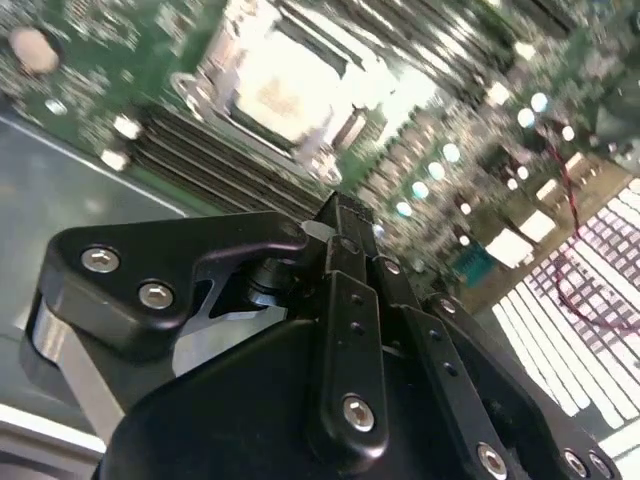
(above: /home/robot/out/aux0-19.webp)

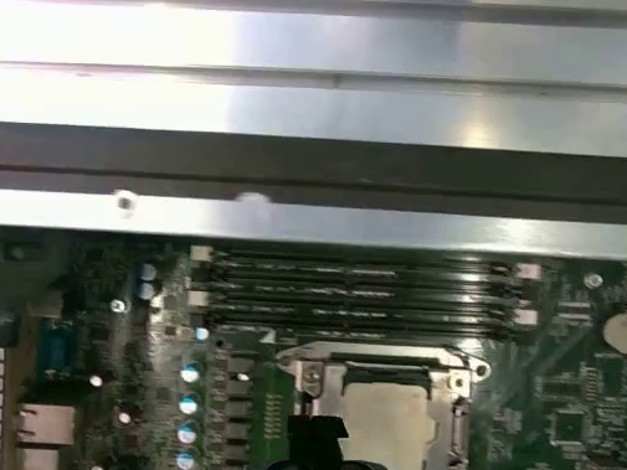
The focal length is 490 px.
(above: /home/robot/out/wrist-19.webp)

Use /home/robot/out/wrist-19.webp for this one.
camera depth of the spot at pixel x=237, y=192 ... 8.8 cm
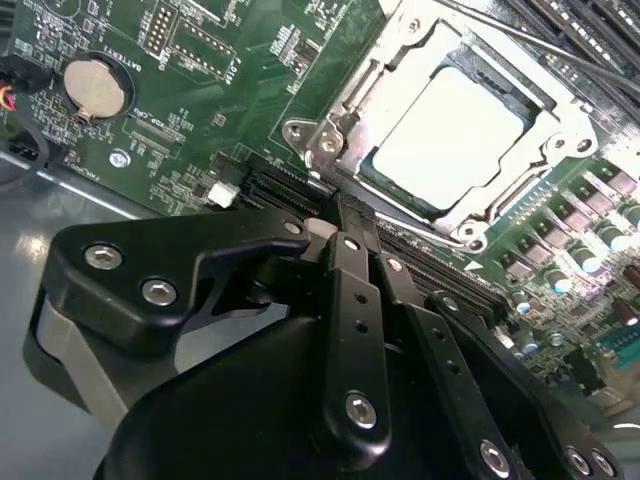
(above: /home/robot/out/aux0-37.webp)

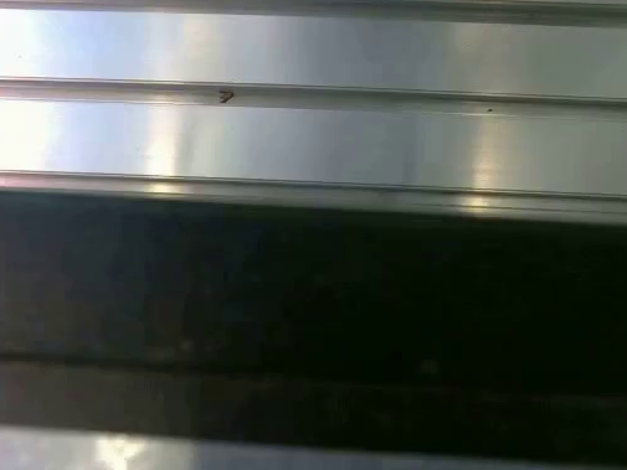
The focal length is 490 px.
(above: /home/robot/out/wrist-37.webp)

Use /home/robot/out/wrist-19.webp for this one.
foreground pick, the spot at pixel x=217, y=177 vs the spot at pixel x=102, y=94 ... the spot at pixel x=217, y=177
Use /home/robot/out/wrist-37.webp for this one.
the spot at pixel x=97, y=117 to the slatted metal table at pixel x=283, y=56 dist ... 8.2 cm
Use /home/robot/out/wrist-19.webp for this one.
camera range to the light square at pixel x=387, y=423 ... 23.2 cm
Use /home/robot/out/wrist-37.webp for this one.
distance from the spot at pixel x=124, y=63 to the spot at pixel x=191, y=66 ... 2.8 cm
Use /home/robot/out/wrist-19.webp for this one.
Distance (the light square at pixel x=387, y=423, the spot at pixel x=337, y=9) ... 21.5 cm
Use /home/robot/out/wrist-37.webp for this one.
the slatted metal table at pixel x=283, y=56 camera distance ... 20.8 cm
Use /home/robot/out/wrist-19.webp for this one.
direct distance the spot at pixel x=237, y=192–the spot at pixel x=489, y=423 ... 21.0 cm
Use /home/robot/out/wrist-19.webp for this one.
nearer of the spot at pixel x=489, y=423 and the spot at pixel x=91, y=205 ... the spot at pixel x=91, y=205
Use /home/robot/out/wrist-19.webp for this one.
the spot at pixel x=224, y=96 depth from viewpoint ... 26.2 cm
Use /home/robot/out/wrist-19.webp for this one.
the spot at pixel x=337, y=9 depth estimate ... 26.8 cm
